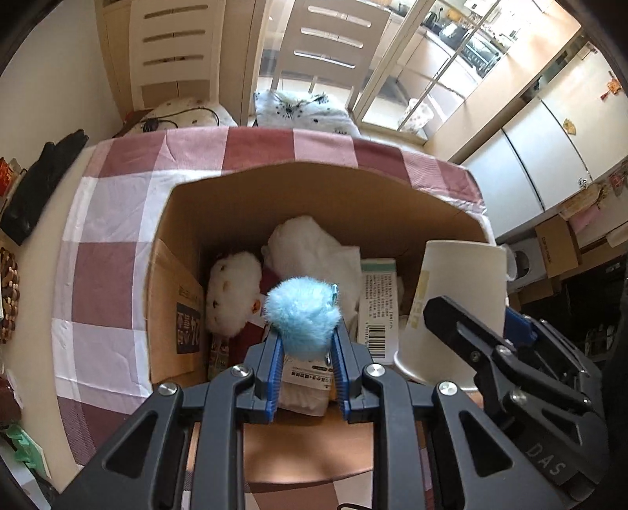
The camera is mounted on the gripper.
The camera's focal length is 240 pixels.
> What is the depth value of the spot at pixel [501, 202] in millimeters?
From the lens, the spot at pixel [501, 202] is about 982mm away.
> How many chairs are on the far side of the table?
There are two chairs.
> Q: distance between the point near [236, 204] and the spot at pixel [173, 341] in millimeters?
The spot at pixel [173, 341] lies at a distance from the point near [236, 204] of about 90mm.
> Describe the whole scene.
A black gripper holds a fluffy light blue pompom above an open cardboard box on a table with a checked cloth. The box holds a white plush toy, a small carton with a barcode, a white cup and other items. Behind the table are two pale chairs, a glass-paned door and white cabinets.
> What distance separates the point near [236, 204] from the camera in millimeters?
From the lens, the point near [236, 204] is about 145mm away.
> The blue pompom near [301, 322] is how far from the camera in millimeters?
The camera's distance to the blue pompom near [301, 322] comes out to 110mm.
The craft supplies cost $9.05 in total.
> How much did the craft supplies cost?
$9.05
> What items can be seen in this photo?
A robot gripper, a fluffy pompom, a cardboard box with a white plush toy and a white cup in it, a checked tablecloth, and chairs are in view.
